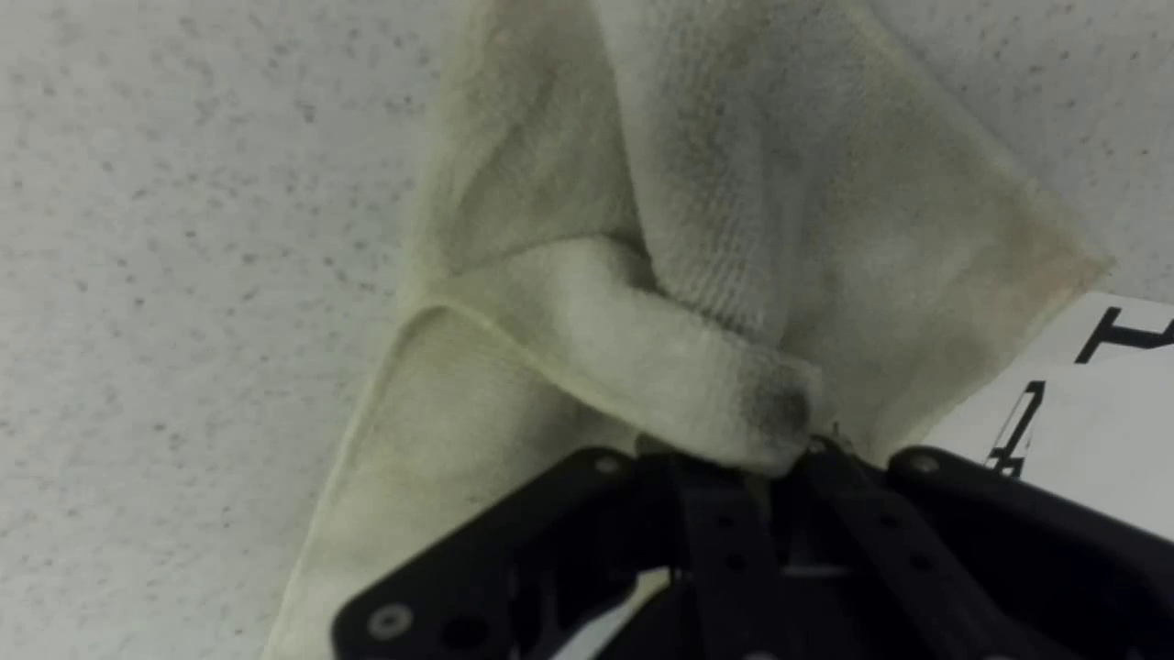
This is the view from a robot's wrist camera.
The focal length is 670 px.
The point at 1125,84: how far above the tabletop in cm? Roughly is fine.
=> 0
